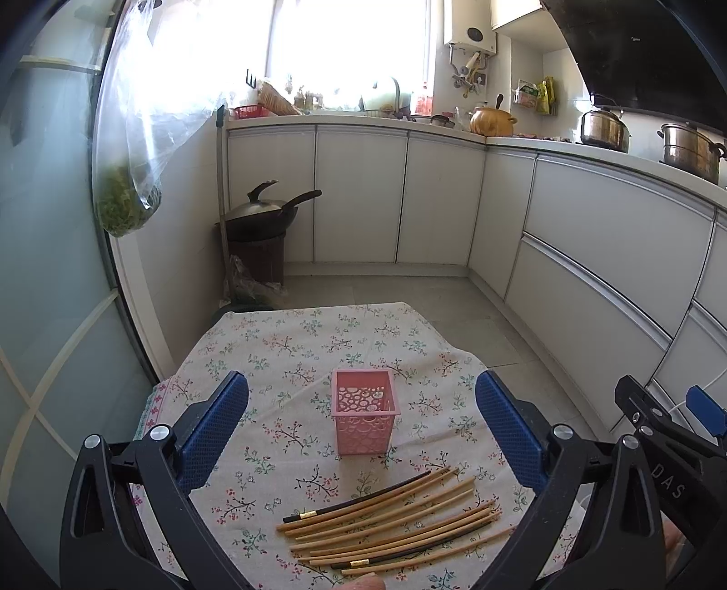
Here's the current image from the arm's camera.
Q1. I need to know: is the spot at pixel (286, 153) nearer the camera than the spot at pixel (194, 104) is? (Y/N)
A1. N

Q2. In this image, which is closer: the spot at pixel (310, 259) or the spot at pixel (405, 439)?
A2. spot at pixel (405, 439)

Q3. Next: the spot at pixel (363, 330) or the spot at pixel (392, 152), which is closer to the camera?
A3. spot at pixel (363, 330)

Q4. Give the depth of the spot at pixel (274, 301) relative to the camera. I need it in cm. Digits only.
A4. 102.9

